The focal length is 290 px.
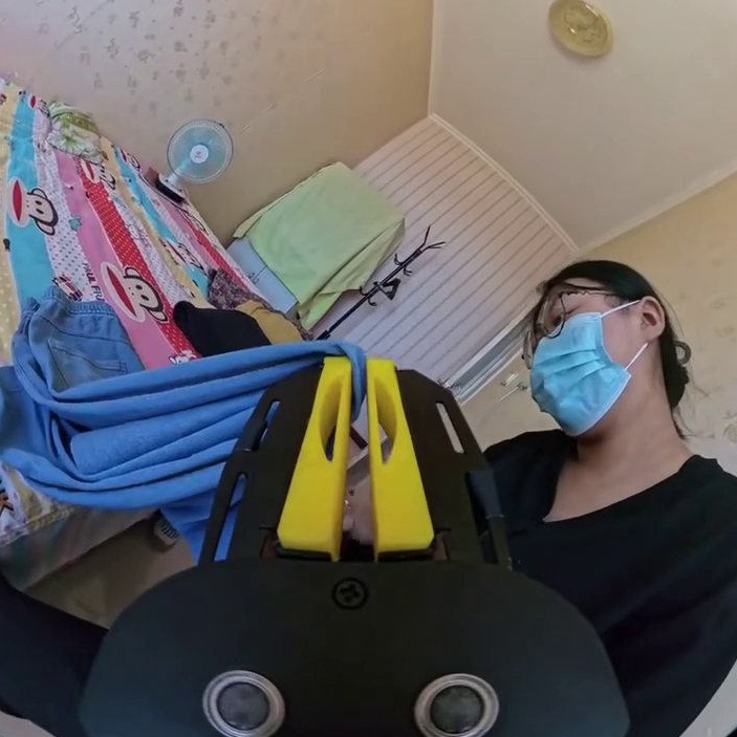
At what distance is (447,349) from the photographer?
9.332ft

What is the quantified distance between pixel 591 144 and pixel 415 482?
9.825 ft

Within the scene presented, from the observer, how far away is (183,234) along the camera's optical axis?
1166 millimetres

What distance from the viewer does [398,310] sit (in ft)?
9.331

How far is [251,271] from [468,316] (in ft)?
6.939

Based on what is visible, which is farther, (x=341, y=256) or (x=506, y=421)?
(x=341, y=256)

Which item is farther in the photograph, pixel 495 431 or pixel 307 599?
pixel 495 431

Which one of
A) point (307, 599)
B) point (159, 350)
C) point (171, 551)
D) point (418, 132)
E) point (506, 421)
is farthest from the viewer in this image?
point (418, 132)

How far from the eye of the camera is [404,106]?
2387 mm

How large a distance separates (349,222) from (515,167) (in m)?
2.003

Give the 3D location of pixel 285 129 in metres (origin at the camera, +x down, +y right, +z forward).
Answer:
(-1.903, -0.657, 1.838)

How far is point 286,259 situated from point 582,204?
2.967 m

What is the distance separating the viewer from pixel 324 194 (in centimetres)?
249.4

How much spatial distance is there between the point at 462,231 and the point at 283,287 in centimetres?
191.1

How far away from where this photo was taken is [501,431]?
48.73 inches

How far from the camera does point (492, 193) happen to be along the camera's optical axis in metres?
2.796

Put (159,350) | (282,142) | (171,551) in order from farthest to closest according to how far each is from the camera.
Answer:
(282,142)
(171,551)
(159,350)

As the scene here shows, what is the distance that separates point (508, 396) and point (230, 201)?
99.99 inches

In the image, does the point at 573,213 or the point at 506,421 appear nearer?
the point at 506,421

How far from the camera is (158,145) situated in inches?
47.48

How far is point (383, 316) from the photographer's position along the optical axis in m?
2.854

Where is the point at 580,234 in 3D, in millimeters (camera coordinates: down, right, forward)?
(-1481, 2368, 2592)

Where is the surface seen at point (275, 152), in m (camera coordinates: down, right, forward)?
(-1.787, -0.771, 1.986)
